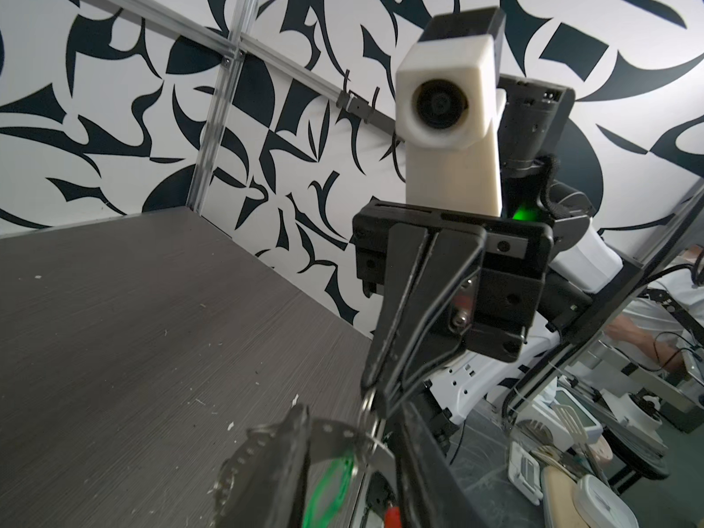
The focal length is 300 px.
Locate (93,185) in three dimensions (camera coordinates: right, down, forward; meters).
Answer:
(-0.553, -0.158, 0.620)

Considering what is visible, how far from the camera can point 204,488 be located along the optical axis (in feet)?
1.218

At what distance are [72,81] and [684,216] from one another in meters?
1.123

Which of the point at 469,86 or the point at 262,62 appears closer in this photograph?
the point at 469,86

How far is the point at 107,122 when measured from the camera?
58.2 cm

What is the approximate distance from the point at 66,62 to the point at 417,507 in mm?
739

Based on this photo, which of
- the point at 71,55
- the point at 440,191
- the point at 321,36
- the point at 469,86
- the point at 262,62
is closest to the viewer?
the point at 469,86

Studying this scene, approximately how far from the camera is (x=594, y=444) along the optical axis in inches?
29.47

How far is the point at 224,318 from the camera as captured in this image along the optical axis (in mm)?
593

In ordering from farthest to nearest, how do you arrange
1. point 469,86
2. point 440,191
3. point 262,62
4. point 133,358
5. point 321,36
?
point 262,62 > point 321,36 > point 133,358 > point 440,191 > point 469,86

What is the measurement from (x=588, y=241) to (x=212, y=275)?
0.677m

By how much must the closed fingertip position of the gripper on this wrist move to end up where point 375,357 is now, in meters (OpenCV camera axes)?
(0.010, -0.015, 0.015)

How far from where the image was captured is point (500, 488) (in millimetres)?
578

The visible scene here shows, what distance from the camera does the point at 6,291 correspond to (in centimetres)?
43.5

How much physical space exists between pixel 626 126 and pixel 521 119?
58.2 cm

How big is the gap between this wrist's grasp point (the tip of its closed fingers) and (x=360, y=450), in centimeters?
1.9

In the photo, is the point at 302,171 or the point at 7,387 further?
the point at 302,171

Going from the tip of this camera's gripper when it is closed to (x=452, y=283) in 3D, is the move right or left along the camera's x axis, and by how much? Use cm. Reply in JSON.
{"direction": "right", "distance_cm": 4.4}

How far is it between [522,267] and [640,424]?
1.292 m

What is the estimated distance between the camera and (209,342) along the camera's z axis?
0.533 m

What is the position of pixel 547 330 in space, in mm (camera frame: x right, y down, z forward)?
(275, 86, 420)

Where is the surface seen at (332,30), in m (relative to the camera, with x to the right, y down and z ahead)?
(-0.044, -0.506, 0.662)

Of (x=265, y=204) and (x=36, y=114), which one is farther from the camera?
(x=265, y=204)

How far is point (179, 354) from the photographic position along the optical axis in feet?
1.602

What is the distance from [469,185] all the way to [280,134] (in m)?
0.730

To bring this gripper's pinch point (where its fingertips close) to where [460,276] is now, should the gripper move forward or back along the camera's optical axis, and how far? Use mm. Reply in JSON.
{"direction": "forward", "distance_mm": 30}

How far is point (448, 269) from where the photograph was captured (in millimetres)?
128
